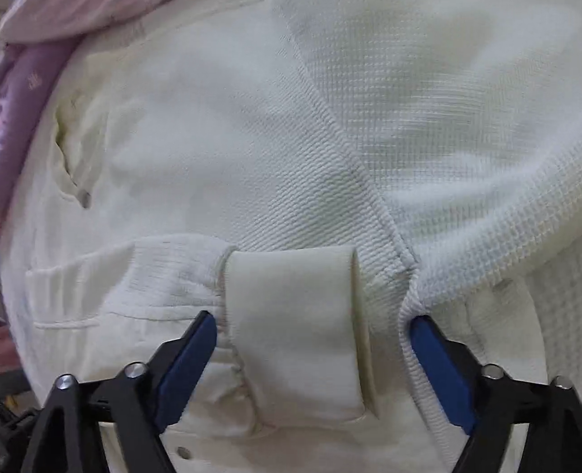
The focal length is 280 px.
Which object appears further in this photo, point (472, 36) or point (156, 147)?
point (156, 147)

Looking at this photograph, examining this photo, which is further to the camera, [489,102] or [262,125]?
[262,125]

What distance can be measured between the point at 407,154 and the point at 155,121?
214mm

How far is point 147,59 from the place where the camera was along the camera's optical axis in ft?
0.800

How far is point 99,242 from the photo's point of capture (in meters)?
0.252

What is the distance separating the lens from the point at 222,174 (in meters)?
0.192

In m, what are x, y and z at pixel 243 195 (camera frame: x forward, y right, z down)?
(0.184, -0.031, -0.027)

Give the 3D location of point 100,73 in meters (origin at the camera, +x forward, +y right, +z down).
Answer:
(0.288, -0.278, -0.235)

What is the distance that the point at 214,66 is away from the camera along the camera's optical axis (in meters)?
0.204

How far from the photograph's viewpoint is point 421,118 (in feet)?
0.485

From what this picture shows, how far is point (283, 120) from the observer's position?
0.593 ft

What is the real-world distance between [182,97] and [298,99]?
11.2 cm

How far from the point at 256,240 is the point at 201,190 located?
0.061 metres

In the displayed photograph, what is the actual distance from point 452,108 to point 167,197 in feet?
0.706

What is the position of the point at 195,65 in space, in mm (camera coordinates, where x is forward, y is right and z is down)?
(211, -89, -154)

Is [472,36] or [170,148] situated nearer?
[472,36]

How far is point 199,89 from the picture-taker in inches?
8.22

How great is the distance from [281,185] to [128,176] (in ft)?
0.526

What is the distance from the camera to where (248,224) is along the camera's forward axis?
7.06 inches

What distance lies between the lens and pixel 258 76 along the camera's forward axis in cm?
18.9

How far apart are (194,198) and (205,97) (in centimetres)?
8.5
